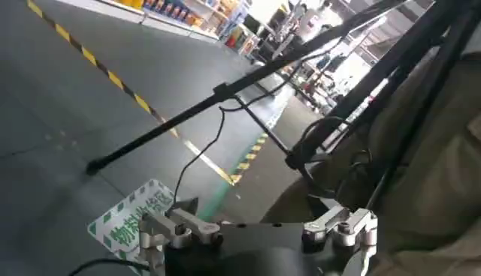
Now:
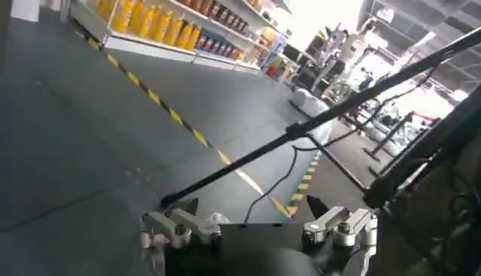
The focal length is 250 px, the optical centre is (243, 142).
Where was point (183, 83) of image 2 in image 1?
[127, 45]
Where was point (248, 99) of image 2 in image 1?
[202, 68]
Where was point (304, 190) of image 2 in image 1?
[251, 160]
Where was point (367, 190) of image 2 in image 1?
[289, 151]
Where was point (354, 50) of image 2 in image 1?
[311, 26]
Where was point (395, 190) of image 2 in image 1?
[313, 152]
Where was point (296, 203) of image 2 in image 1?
[241, 172]
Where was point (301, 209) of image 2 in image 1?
[247, 178]
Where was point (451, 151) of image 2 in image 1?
[367, 117]
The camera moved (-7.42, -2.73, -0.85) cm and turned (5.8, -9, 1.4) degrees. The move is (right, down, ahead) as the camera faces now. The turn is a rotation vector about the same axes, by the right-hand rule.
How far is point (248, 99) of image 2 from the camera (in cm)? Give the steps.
In image 1: (202, 68)
Lens distortion: small
Without the rotation = (202, 68) rotated by (-5.8, 9, -1.4) degrees = (241, 96)
Parallax in x = 241 - 248 = -7 px, too small to triangulate
Estimated depth: about 250.8 cm
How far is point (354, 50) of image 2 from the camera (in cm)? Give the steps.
In image 1: (311, 26)
Lens distortion: small
Without the rotation = (311, 26) rotated by (-5.8, 9, -1.4) degrees = (349, 48)
Parallax in x = 349 - 354 = -5 px, too small to triangulate
Estimated depth: about 343.6 cm
